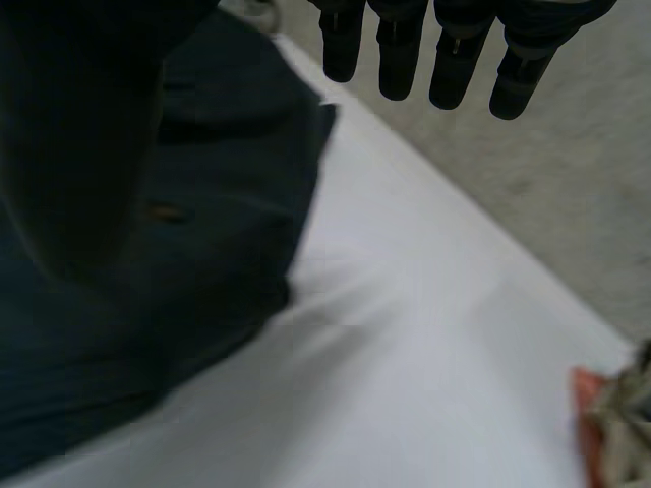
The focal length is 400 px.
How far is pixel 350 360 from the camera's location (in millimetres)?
261

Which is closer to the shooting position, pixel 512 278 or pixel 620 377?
pixel 620 377

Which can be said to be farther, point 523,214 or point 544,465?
point 523,214

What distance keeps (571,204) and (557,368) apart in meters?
0.32

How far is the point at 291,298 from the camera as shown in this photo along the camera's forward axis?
0.900ft

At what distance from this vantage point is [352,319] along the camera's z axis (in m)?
0.29

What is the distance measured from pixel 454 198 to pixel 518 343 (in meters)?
0.31

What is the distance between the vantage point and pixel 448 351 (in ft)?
1.07

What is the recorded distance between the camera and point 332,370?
247 millimetres

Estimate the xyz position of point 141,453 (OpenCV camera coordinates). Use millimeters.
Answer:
(-74, 88, 163)

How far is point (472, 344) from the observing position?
0.35 m

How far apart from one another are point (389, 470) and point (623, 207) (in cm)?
57.3

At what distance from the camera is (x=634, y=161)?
56.7 cm

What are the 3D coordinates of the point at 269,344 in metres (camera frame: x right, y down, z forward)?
(-0.031, 0.061, 0.237)

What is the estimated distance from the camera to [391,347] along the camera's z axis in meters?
0.29

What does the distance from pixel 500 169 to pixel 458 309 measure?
384 millimetres

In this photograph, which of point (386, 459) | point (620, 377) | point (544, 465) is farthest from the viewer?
point (620, 377)
